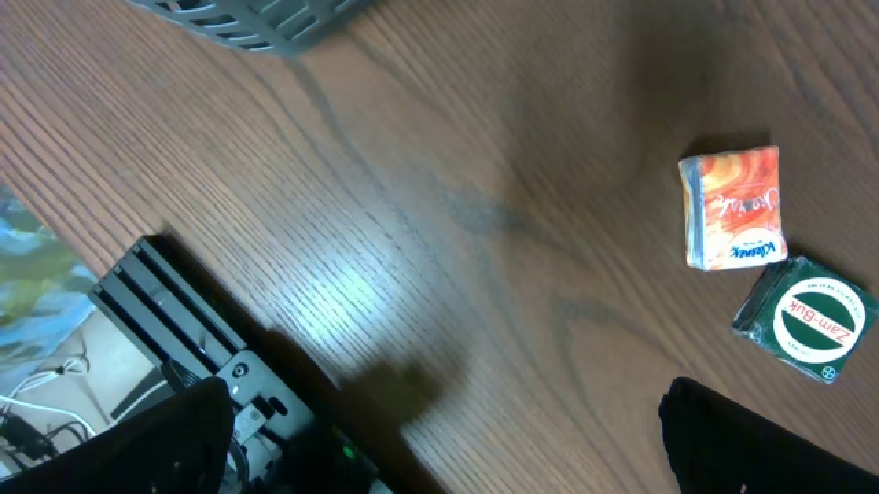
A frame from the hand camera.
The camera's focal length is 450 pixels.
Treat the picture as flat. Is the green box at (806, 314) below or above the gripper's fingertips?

above

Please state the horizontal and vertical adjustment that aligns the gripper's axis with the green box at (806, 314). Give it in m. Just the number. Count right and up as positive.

[0.233, -0.090]

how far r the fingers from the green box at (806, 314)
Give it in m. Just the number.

0.300

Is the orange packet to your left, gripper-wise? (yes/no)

no

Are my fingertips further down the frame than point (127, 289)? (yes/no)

yes

